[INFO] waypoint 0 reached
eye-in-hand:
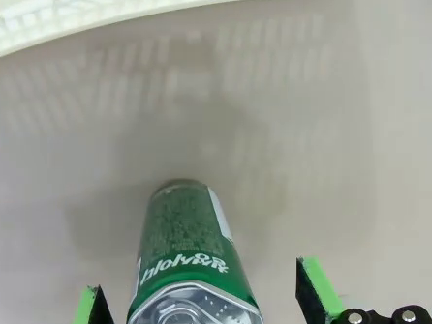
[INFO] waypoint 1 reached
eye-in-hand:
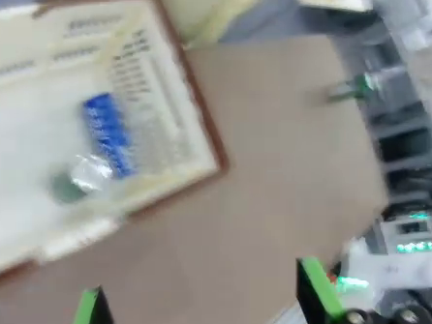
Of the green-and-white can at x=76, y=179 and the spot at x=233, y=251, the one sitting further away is the spot at x=233, y=251.
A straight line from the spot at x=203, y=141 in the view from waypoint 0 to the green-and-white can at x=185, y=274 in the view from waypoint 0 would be 13.3 cm long.
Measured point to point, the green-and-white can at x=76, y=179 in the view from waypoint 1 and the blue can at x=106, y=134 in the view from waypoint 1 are 14.3 cm apart.
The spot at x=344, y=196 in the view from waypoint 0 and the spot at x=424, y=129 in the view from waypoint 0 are 9.5 cm apart.
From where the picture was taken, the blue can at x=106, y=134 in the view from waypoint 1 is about 49.4 cm away.
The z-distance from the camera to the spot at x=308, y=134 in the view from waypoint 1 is 87.4 cm.
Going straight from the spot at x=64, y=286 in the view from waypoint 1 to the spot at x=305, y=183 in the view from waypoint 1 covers 58.7 cm.
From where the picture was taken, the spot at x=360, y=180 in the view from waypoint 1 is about 99.8 cm away.
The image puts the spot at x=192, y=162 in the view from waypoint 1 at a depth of 44.3 cm.
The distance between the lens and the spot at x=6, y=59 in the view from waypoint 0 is 21.3 cm.
